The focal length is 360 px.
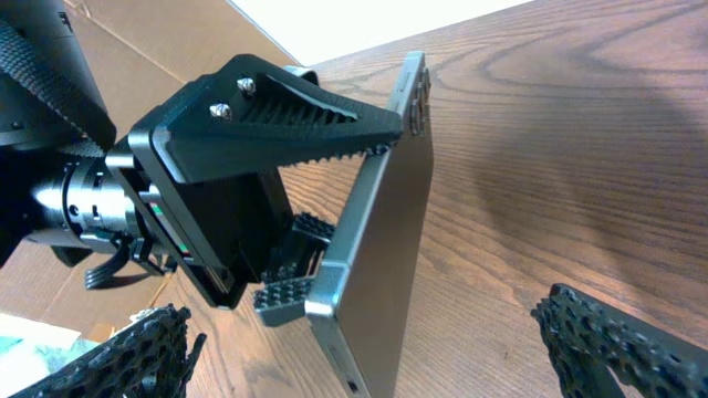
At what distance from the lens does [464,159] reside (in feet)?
1.24

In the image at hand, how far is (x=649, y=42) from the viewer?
29.6 cm

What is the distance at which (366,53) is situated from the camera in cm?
69.6

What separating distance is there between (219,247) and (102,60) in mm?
788

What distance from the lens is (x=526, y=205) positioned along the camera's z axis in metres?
0.30

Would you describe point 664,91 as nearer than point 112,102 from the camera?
Yes

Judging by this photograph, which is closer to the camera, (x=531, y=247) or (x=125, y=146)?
(x=125, y=146)

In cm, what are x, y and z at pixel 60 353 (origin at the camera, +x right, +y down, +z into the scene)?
(-63.7, 34.3, 78.0)

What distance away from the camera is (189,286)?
28.85 inches

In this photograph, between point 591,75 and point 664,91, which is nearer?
point 664,91

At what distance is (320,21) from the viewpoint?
0.71m

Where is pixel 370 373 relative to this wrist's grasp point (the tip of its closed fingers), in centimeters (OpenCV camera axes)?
(0.6, 1.8, 1.2)

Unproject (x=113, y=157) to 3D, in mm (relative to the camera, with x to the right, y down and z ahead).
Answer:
(-80, -13, 120)

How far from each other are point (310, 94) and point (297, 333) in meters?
0.36

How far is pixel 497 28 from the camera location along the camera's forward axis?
1.473 ft

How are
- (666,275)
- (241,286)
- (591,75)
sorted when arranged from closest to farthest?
(241,286) < (666,275) < (591,75)

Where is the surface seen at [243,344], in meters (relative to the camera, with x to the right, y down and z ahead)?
(-0.148, 0.204, 0.495)

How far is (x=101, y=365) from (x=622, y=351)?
98 mm

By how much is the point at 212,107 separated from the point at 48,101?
92 mm

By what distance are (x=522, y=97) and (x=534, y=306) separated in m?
0.21

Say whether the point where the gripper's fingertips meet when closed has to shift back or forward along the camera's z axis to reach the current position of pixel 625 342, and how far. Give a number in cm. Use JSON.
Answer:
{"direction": "back", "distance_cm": 3.0}

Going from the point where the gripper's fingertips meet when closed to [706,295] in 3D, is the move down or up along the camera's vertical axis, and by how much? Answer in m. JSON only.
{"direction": "down", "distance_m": 0.020}

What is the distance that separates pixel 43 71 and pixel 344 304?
0.16 meters

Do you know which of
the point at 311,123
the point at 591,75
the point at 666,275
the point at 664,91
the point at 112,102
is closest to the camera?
the point at 311,123

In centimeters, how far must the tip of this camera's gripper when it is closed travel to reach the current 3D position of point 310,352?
33.4

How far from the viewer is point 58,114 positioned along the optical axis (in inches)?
6.24

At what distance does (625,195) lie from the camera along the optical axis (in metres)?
0.25
